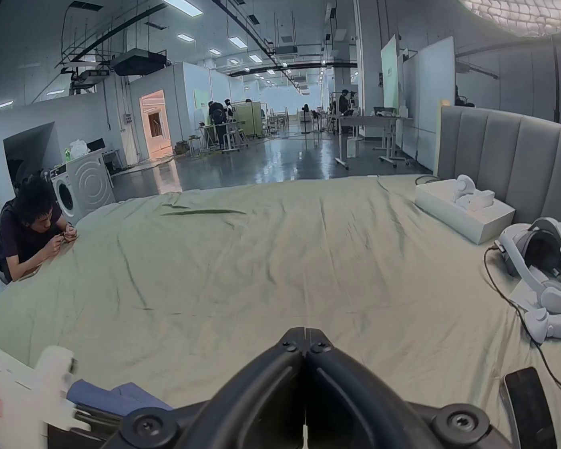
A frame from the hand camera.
distance from camera to the point at [410, 72]? -> Approx. 2.8 m
Which is further into the scene, the point at [260, 154] or the point at [412, 349]? -> The point at [260, 154]
How much distance lies between the point at [325, 38] and the point at [318, 256], point to point? -> Approx. 8.0 m
Say the depth of the point at [137, 100]. -> Approx. 6.0 m
Range to the point at [169, 98]? -> Approx. 6.0 m
Is the point at [325, 38] or is the point at [318, 256] the farther one from the camera? -> The point at [325, 38]
